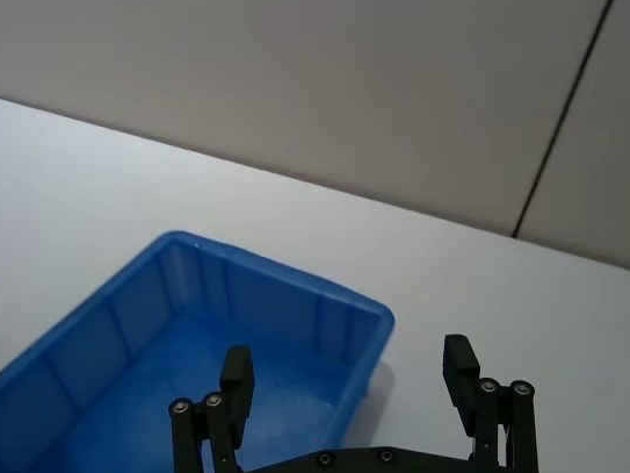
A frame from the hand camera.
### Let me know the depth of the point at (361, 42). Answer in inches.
About 16.2 inches.

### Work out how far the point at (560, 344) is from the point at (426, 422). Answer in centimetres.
Looks like 14.1 centimetres.

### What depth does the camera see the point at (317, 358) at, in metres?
Around 0.337 metres.

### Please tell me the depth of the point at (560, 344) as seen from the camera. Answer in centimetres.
The point at (560, 344) sits about 36.2 centimetres away.

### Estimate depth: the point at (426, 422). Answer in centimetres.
I'd say 30.9 centimetres.

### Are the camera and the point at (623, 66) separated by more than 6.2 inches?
yes

